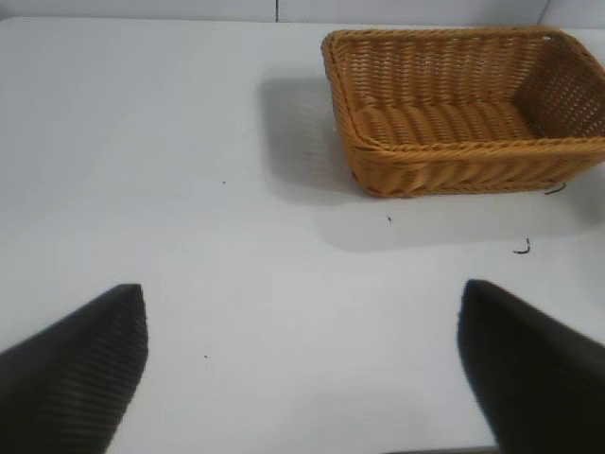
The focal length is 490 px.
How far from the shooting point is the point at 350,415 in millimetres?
350

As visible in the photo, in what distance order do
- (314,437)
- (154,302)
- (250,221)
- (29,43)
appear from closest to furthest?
1. (314,437)
2. (154,302)
3. (250,221)
4. (29,43)

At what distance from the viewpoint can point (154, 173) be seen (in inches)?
18.95

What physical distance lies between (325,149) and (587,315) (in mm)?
287

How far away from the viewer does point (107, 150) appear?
1.629ft

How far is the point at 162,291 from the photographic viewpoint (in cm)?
40.2

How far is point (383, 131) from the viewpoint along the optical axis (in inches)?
20.81

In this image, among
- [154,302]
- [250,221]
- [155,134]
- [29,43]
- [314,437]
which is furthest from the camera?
[29,43]

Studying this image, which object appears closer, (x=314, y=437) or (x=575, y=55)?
(x=314, y=437)

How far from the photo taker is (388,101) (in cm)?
55.9

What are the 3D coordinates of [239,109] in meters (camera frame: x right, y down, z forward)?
(-0.078, -0.120, 0.556)

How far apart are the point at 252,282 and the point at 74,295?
142 millimetres

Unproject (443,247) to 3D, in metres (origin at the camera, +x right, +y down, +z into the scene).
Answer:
(0.124, 0.030, 0.449)

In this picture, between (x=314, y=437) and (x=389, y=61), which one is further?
(x=389, y=61)

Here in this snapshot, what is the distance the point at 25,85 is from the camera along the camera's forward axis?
21.72 inches

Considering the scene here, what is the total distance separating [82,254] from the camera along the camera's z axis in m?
0.42

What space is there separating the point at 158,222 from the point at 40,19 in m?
0.39

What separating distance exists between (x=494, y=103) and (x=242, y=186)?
315 millimetres

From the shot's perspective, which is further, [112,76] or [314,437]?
[112,76]

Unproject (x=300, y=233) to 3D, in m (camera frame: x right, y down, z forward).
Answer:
(-0.008, 0.017, 0.448)

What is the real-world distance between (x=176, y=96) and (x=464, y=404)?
43.2cm

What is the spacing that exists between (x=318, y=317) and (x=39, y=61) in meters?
0.46

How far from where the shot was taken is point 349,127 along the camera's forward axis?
41.4cm
